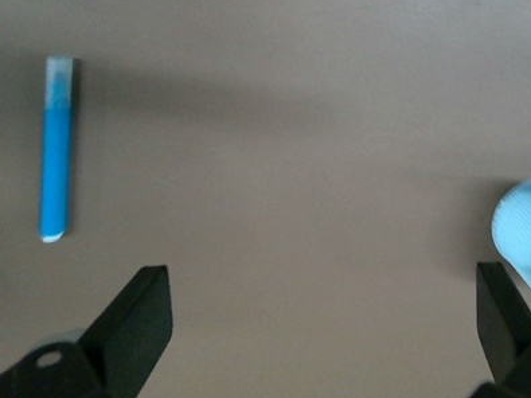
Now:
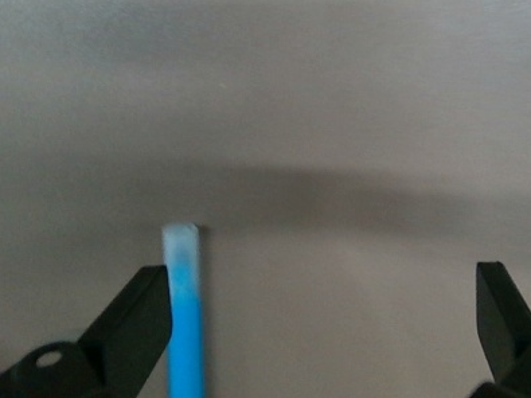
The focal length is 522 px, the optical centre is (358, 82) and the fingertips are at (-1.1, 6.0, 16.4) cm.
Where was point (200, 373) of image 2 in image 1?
[68, 164]
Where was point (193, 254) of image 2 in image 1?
[68, 76]
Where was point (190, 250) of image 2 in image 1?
[66, 74]
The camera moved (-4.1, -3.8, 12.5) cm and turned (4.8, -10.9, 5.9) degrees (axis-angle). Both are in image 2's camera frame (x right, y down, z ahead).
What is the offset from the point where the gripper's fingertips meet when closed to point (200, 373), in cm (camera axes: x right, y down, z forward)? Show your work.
Match in image 1: (68, 164)
Lens distortion: small
Without the rotation = (68, 164) rotated by (-4.8, 10.9, -5.9) degrees = (194, 224)
Parallax in y = 224 − 373 = -149 px
Pixels from centre = 224 − 82 = 142 px
Depth = (focal length × move down − pixels from centre × move ahead) / parallax = (522 × (-3.8) − 142 × 12.5) / (-149) = (-1983.6 − 1775) / (-149) = -3758.6 / (-149) = 25.2 cm
Right of the camera ≈ -7.7 cm
Down from the camera ≈ 14.2 cm
Offset = (right, down, depth) − fingertips = (-7.7, 14.2, 25.2) − (-1.1, 6.0, 16.4) = (-6.6, 8.2, 8.8) cm
Between the fingers? no
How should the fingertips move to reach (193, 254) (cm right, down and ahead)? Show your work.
Match in image 1: (68, 76)
Lens distortion: small
Without the rotation = (68, 76) rotated by (-4.8, 10.9, -5.9) degrees = (189, 141)
Parallax in y = 141 − 254 = -113 px
Pixels from centre = 141 − 82 = 59 px
Depth = (focal length × move down − pixels from centre × move ahead) / parallax = (522 × (-3.8) − 59 × 12.5) / (-113) = (-1983.6 − 737.5) / (-113) = -2721.1 / (-113) = 24.1 cm
Right of the camera = (x − centre x) × depth / focal length = (193 − 358) × 24.1 / 522 = -7.6 cm
Down from the camera = (y − centre y) × depth / focal length = (254 − 82) × 24.1 / 522 = 7.9 cm
Offset = (right, down, depth) − fingertips = (-7.6, 7.9, 24.1) − (-1.1, 6.0, 16.4) = (-6.5, 1.9, 7.7) cm
Between the fingers? no
